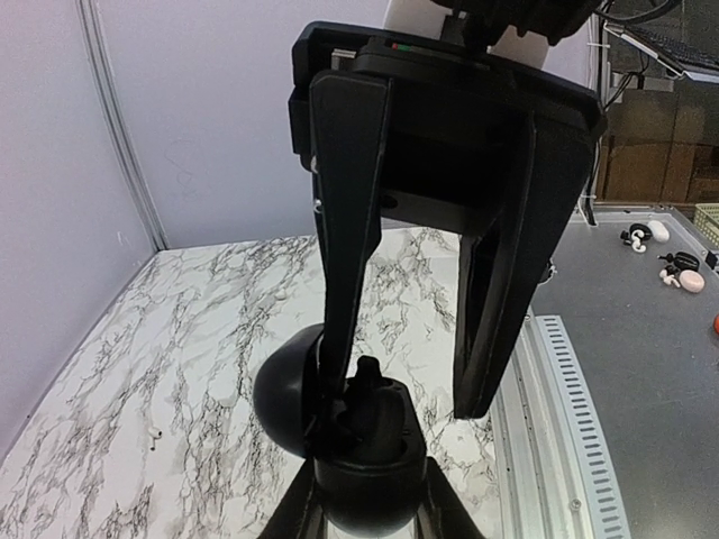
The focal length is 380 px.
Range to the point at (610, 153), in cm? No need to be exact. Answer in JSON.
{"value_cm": 214}
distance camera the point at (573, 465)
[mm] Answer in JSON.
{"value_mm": 315}
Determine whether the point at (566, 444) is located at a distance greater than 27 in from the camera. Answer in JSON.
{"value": false}
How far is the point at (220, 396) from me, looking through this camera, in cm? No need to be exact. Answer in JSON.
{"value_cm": 46}
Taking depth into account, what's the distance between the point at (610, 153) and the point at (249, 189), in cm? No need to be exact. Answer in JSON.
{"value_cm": 245}
